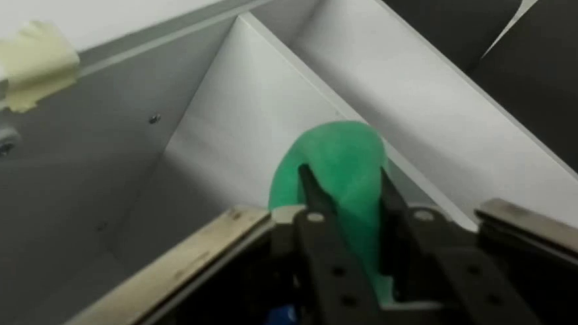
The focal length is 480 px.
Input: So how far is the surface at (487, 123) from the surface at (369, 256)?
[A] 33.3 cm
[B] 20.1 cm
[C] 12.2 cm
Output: [B] 20.1 cm
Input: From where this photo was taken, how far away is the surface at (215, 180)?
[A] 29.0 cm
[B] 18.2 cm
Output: [A] 29.0 cm
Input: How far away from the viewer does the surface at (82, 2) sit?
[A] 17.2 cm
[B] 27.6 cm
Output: [A] 17.2 cm
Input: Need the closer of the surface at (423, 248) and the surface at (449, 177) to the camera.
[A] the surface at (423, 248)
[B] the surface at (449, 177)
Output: [A] the surface at (423, 248)
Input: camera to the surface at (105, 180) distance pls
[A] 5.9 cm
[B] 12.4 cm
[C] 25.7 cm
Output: [C] 25.7 cm
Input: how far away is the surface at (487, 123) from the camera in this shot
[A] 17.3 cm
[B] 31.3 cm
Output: [B] 31.3 cm
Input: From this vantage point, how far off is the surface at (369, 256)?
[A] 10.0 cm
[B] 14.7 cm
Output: [B] 14.7 cm
